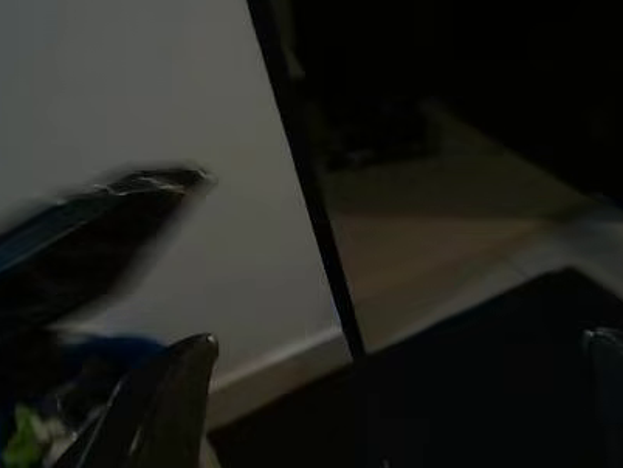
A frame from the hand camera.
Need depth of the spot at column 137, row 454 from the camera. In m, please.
Around 0.077 m.
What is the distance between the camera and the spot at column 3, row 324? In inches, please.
About 7.1 in.
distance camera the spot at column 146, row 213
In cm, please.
Approximately 18.4 cm.
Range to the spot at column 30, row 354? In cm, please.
The depth is 18.8 cm.
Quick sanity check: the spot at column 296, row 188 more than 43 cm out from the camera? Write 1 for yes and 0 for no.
1
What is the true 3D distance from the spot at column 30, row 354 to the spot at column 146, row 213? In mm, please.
54 mm
